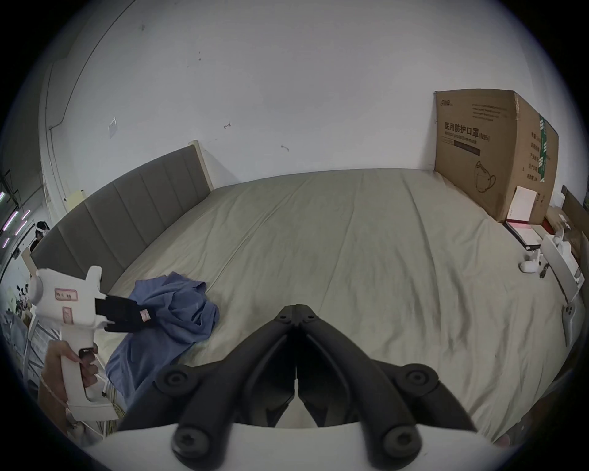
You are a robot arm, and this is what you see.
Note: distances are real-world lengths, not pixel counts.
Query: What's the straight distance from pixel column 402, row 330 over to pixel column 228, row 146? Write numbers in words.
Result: one hundred twenty centimetres
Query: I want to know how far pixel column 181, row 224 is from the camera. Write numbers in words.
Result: seventy-two centimetres
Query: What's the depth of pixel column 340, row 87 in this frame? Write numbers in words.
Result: sixty-eight centimetres
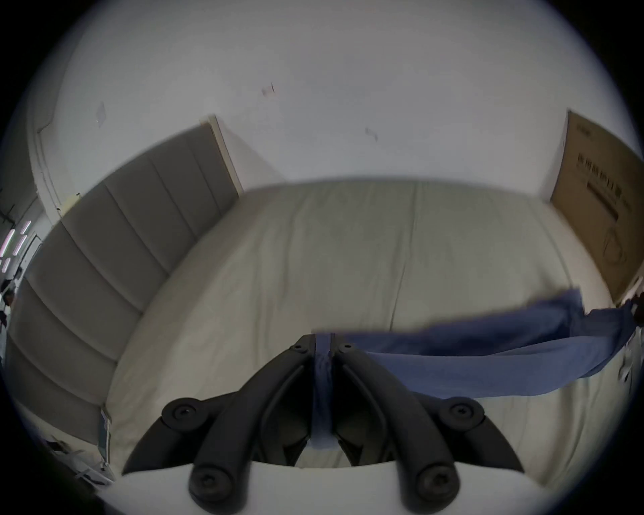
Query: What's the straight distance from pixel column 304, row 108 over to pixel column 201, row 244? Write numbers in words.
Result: fifty-seven centimetres
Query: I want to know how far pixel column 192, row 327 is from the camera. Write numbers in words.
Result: thirty-one centimetres
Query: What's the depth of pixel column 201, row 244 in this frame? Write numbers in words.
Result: fifty-three centimetres
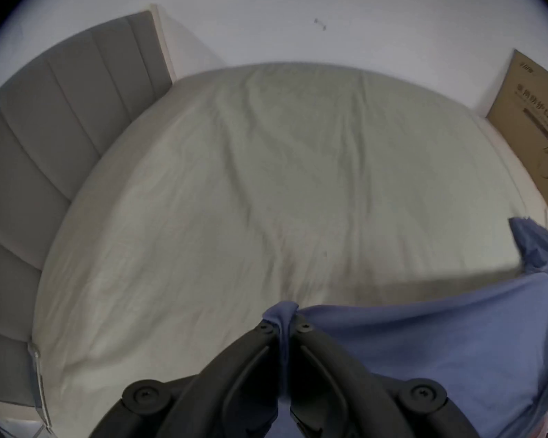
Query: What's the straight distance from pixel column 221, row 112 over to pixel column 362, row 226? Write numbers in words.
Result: thirty-four centimetres
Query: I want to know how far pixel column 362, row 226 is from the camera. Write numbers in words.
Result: twenty centimetres
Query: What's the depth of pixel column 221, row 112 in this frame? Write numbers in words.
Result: thirty-six centimetres
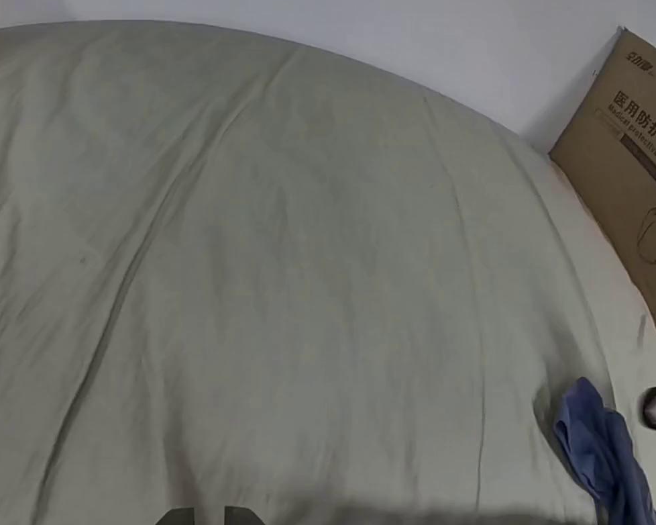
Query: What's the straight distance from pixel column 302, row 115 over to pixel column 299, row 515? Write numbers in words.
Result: forty-four centimetres
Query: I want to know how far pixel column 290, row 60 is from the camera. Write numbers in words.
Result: sixty-five centimetres
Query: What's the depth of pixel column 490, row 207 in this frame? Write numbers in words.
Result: fifty centimetres
